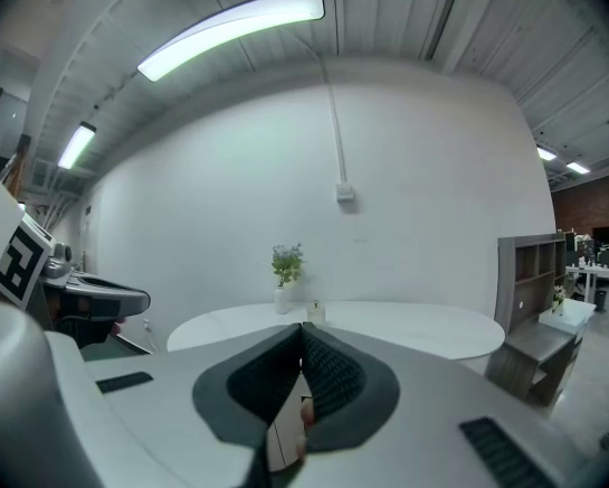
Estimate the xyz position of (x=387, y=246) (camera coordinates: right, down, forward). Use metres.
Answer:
(0.420, 0.016, 0.807)

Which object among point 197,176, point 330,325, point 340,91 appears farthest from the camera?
point 197,176

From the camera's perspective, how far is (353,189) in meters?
0.84

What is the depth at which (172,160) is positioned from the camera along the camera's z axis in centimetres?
109.4

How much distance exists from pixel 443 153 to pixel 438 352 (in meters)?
1.01

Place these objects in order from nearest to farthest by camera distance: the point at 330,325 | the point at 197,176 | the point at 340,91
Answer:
the point at 330,325
the point at 340,91
the point at 197,176

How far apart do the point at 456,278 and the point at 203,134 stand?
1.92 m

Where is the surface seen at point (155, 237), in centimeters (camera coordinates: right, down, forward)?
(-120.5, -4.2, 110.9)

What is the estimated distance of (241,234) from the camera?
0.95m

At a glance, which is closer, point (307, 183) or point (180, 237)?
point (307, 183)

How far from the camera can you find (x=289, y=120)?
912mm

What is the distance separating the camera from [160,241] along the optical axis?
1.09 meters

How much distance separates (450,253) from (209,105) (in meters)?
2.00

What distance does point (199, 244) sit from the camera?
3.326 ft

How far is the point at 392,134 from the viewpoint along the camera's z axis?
800mm

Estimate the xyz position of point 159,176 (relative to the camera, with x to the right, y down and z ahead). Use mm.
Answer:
(-1250, -573, 1122)

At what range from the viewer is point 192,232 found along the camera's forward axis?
1026 millimetres

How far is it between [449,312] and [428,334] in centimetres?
20.8

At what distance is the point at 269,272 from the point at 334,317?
0.44 metres

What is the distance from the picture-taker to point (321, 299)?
2.834ft

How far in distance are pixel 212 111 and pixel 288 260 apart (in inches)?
52.60
